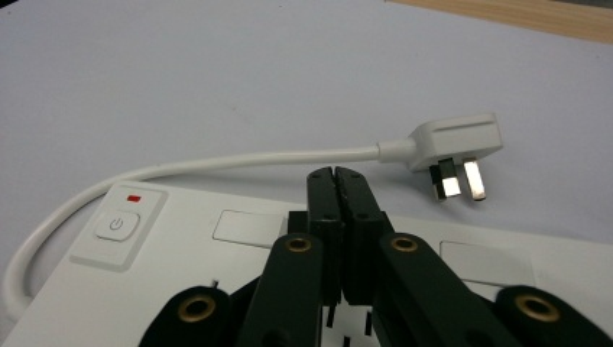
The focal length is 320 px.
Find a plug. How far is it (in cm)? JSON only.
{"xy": [447, 142], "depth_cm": 13.5}
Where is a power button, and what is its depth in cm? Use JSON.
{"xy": [117, 223], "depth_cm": 13.4}
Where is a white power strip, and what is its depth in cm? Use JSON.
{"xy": [169, 239], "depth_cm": 12.8}
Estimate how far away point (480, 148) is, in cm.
13.5
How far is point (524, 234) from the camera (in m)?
0.114
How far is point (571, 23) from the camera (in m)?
0.265
